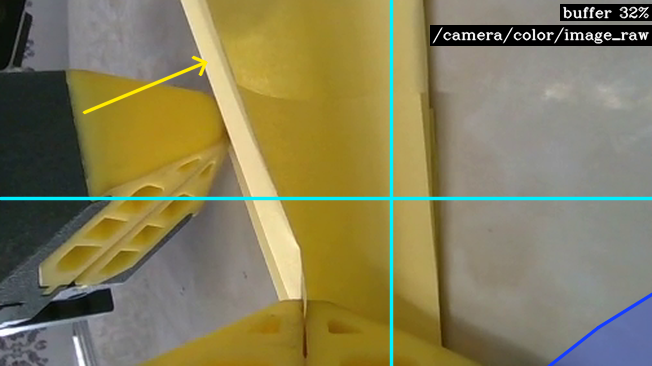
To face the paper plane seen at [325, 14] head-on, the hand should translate zero inches to the right and two inches up.
